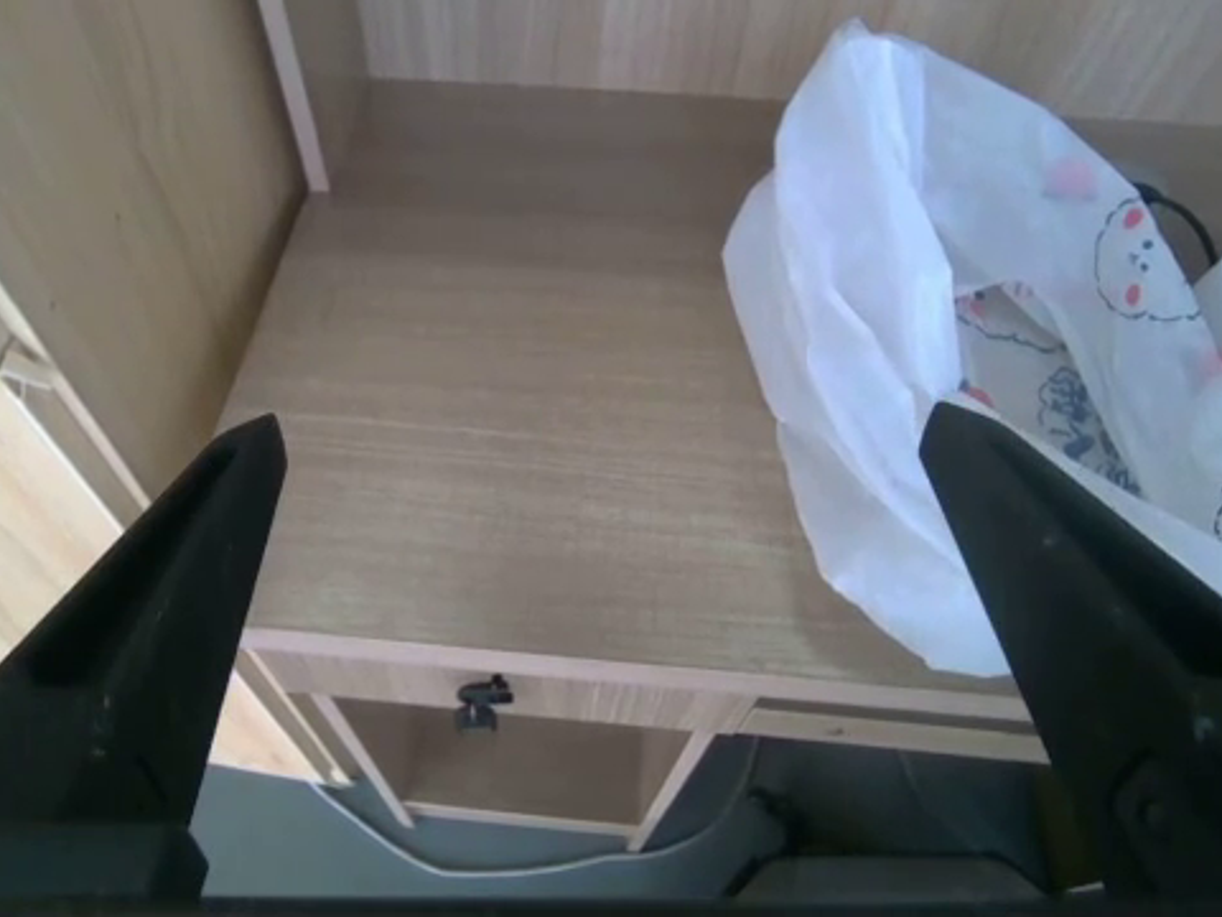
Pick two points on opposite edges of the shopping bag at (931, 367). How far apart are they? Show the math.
Physical size ≈ 22.6 cm
Opposite edges: (775, 416), (1191, 288)
Size in pixels = sqrt((1191 - 775)^2 + (416 - 288)^2) = 435 px
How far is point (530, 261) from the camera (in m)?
0.56
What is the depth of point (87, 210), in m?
0.40
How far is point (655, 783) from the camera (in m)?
0.79
